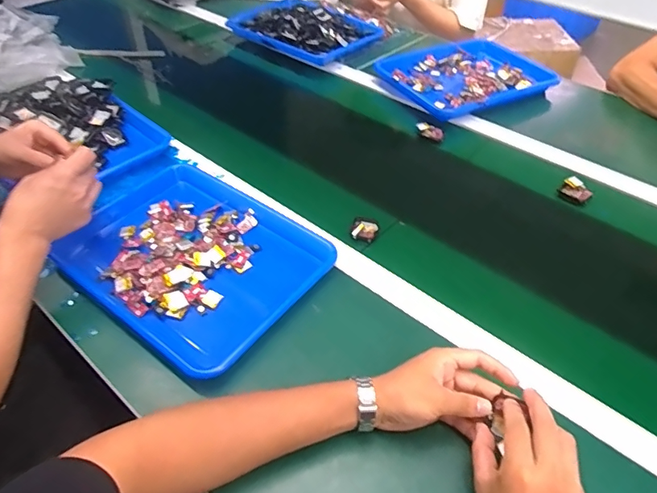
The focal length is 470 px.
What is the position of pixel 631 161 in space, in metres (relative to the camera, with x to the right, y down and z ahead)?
(0.559, -0.157, 0.874)

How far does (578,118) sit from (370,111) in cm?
49.1

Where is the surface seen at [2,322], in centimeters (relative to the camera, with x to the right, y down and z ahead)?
(-35.8, 8.3, 52.0)

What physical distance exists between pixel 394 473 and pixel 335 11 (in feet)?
3.386

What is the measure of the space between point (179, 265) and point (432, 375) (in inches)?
13.26

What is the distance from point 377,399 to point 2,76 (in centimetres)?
95.1

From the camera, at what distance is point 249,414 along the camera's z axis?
43.0 centimetres

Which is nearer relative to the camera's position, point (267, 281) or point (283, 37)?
point (267, 281)

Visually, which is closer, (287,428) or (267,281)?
(287,428)

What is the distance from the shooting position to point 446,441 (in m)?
0.482

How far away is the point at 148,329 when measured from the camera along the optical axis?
56.9 centimetres

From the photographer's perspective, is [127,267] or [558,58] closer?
[127,267]

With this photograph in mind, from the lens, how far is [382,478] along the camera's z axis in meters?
0.454

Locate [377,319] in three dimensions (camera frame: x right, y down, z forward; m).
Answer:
(0.061, 0.091, 0.594)

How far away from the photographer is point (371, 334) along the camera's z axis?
587 millimetres

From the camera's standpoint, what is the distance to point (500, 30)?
223.1cm

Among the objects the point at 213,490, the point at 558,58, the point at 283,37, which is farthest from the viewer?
the point at 558,58

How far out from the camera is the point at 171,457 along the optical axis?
0.399m

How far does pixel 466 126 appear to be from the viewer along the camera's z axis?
2.839 ft

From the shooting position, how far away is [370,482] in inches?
17.74

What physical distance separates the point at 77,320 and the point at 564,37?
2.249 meters

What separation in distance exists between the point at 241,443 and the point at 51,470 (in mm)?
146

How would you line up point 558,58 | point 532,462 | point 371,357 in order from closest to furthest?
point 532,462 → point 371,357 → point 558,58
